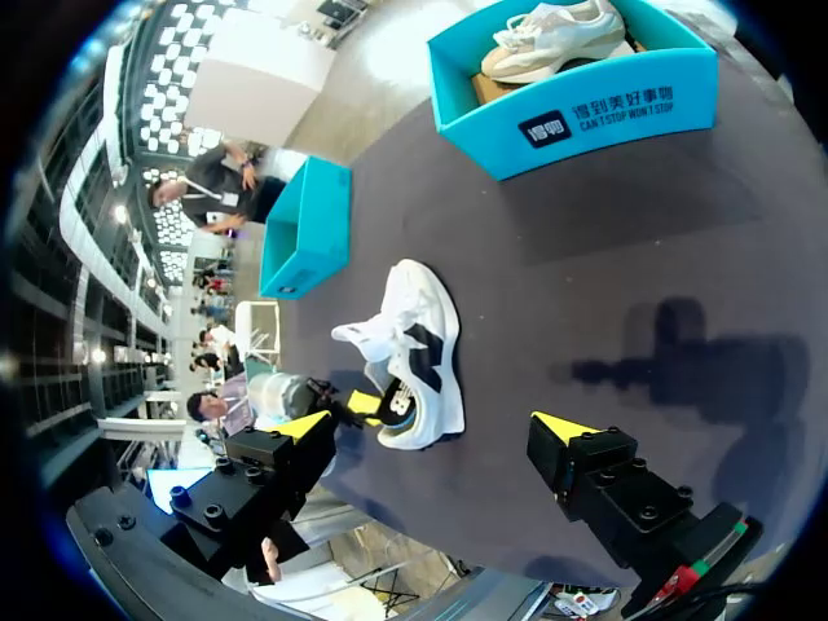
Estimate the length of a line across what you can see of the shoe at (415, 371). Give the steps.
Real span ≈ 22.1 cm
Opposite edges: (383, 299), (443, 433)
Span in the image = √((443 − 383)² + (433 − 299)²) = 147 px
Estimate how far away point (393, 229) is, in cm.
52.3
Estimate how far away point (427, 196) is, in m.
0.47
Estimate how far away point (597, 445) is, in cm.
6.8
